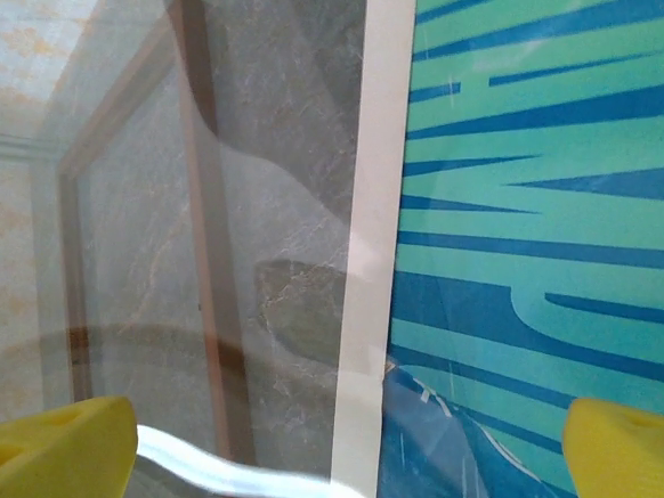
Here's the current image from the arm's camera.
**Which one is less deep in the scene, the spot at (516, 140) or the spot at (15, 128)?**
It's the spot at (516, 140).

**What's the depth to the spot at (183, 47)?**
Depth: 28.6 centimetres.

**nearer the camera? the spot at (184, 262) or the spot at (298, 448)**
The spot at (298, 448) sits closer.

